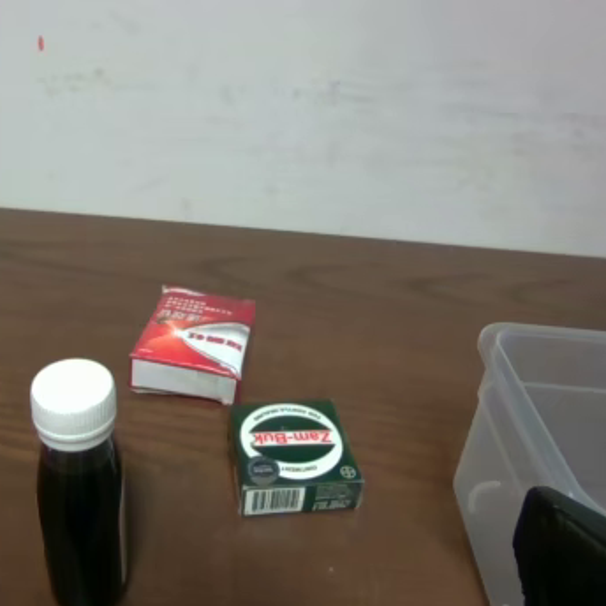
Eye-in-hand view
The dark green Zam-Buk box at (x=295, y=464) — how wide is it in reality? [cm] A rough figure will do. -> Just about 6 cm.
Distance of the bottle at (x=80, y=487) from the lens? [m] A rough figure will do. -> About 0.21 m.
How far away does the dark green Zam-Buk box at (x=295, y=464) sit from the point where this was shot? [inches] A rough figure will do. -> Looks like 12 in.
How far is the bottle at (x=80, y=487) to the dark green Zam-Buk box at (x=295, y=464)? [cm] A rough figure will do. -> Just about 12 cm.
